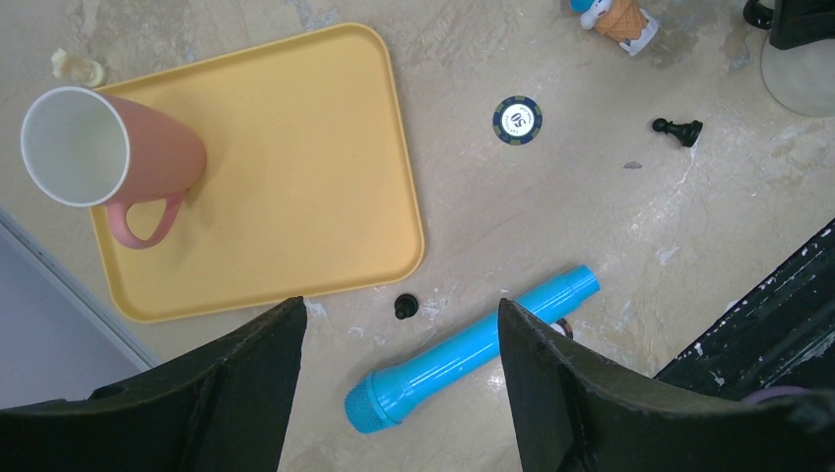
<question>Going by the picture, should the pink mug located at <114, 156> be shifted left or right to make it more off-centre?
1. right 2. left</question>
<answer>2</answer>
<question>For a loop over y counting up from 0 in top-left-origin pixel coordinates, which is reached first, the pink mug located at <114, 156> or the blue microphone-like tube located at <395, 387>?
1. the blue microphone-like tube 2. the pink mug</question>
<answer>2</answer>
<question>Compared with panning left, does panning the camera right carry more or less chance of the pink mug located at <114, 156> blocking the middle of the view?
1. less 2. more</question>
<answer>1</answer>
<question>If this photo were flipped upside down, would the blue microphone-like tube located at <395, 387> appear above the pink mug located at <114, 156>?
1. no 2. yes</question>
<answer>2</answer>
